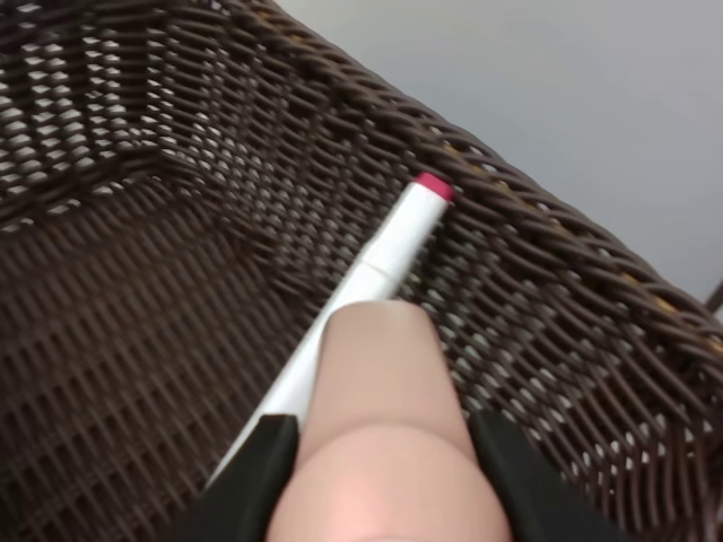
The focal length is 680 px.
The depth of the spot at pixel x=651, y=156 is 27.7 cm.
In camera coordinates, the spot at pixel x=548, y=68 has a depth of 29.2 cm.
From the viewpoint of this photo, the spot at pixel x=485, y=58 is 31.2 cm away.
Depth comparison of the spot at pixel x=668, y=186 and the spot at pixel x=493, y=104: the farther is the spot at pixel x=493, y=104.
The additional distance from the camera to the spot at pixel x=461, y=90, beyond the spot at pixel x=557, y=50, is 4.4 cm.
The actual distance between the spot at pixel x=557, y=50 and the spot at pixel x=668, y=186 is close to 7.2 cm.
